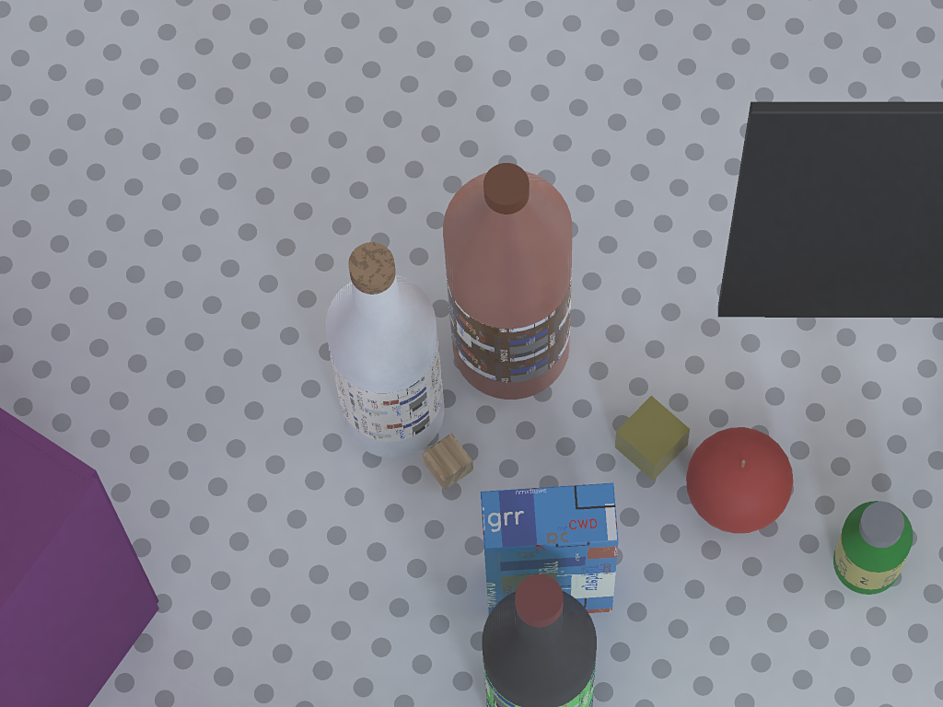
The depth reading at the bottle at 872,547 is 2.07 m.
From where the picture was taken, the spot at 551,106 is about 2.29 m away.
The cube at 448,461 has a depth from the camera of 2.16 m.
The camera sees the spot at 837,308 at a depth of 2.10 m.
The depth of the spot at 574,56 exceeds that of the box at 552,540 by 0.33 m.
